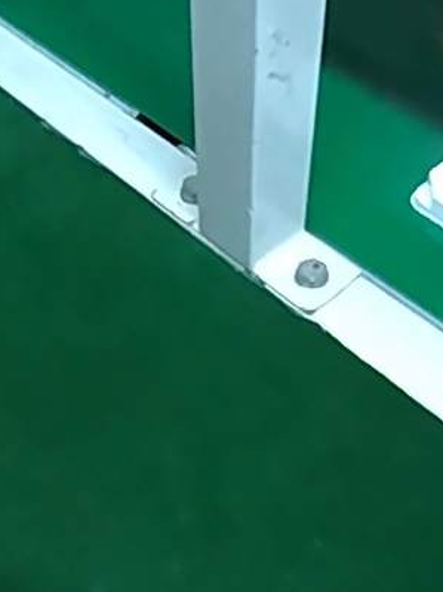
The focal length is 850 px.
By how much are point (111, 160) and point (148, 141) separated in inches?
1.08

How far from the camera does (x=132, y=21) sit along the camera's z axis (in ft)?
2.349

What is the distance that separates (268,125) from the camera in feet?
1.202

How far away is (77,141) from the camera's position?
19.63 inches

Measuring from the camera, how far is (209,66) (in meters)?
0.365

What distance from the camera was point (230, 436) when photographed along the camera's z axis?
361 millimetres

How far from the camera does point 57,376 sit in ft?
1.263

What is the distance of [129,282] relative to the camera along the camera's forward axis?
16.70 inches

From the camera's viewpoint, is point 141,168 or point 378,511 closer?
point 378,511

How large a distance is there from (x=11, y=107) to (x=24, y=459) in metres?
0.248

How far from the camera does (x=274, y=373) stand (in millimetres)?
383

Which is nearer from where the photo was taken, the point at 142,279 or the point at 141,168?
the point at 142,279

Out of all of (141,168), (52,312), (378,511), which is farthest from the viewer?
(141,168)

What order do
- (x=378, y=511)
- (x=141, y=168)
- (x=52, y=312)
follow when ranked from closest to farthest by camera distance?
1. (x=378, y=511)
2. (x=52, y=312)
3. (x=141, y=168)

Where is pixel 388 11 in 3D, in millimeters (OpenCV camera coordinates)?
(262, -446, 1334)

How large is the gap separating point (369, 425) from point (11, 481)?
15.4 cm

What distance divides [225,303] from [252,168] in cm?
6.9

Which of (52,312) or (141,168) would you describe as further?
(141,168)

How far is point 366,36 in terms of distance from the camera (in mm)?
1362

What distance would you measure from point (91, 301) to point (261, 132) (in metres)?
0.120

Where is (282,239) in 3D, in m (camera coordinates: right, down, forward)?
(0.031, -0.029, 0.432)

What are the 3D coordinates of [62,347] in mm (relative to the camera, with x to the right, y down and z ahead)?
(-75, 24, 395)

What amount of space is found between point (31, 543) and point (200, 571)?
68mm
